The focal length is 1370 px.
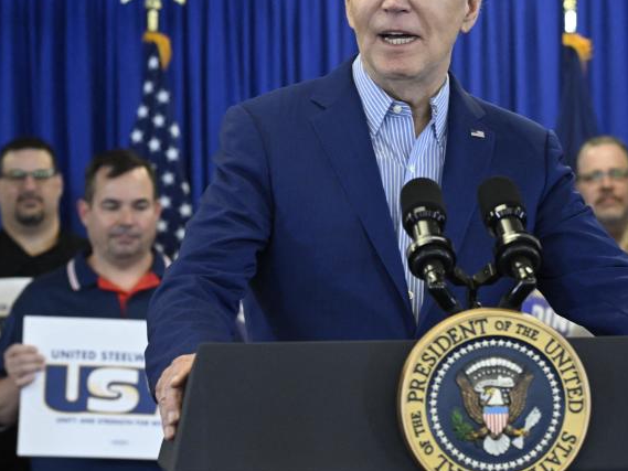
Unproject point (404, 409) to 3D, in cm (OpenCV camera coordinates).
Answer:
(9, 17, 134)

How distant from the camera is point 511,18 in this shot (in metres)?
7.21

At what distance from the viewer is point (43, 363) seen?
14.0 feet

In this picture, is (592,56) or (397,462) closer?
(397,462)

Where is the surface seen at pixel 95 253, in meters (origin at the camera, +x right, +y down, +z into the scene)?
(-0.74, 0.06, 4.61)

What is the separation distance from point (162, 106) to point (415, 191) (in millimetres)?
5342

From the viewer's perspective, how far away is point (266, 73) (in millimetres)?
7094

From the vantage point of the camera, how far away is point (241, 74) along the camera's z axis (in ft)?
23.3

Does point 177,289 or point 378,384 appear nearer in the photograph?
point 378,384

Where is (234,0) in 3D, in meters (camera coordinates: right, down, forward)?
(-0.41, -1.22, 7.09)

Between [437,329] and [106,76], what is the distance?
19.1 ft

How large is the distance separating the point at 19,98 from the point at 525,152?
5.41m

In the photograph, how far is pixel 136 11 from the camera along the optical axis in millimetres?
6984

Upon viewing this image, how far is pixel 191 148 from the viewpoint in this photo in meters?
7.00

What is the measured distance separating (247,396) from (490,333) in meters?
0.25

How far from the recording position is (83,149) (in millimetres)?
6876

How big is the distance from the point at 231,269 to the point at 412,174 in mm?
295

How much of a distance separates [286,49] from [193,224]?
545cm

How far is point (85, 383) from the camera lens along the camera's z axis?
14.0 ft

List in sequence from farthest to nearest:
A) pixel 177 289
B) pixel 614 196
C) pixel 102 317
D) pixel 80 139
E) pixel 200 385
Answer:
1. pixel 80 139
2. pixel 614 196
3. pixel 102 317
4. pixel 177 289
5. pixel 200 385

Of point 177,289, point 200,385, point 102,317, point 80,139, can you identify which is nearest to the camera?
point 200,385

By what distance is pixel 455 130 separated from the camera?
1873 millimetres

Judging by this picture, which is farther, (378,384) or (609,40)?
(609,40)
